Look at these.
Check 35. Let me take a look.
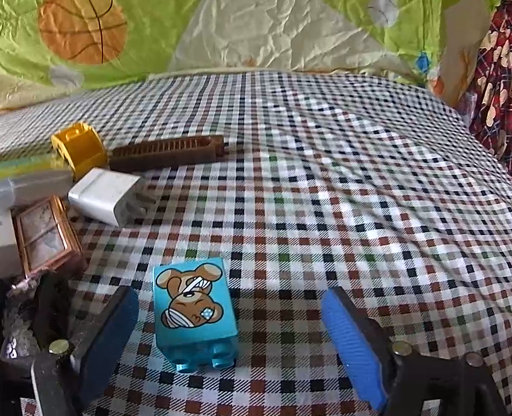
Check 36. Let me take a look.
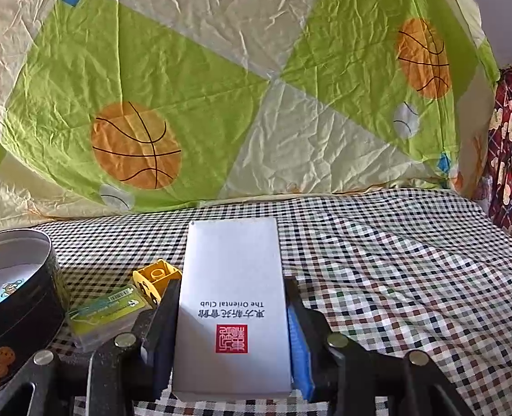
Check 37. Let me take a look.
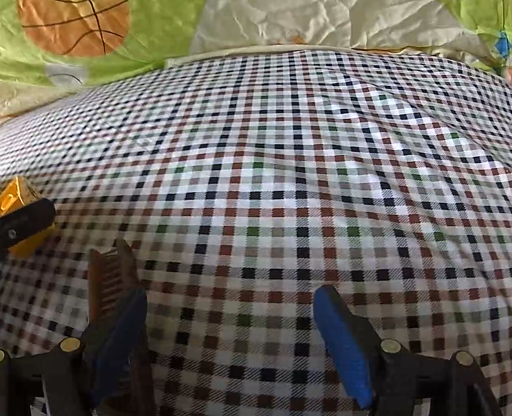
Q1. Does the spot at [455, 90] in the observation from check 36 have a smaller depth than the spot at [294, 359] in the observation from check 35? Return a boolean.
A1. False

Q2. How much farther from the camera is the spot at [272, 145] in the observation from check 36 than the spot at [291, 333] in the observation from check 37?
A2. 34.1 centimeters.

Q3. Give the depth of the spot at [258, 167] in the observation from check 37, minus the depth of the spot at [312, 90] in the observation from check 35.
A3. -18.5 centimeters.

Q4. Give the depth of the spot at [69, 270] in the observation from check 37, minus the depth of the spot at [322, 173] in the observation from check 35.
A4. -7.4 centimeters.

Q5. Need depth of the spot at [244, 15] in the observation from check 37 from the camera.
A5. 27.2 centimeters.

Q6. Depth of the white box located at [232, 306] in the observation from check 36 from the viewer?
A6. 9.7 centimeters.

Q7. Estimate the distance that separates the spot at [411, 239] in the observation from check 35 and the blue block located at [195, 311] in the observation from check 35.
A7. 15.2 centimeters.

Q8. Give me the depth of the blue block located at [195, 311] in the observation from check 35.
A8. 10.2 centimeters.

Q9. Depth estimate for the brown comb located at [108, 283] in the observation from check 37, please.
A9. 12.2 centimeters.

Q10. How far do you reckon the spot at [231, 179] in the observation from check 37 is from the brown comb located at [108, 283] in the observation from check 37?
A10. 9.8 centimeters.

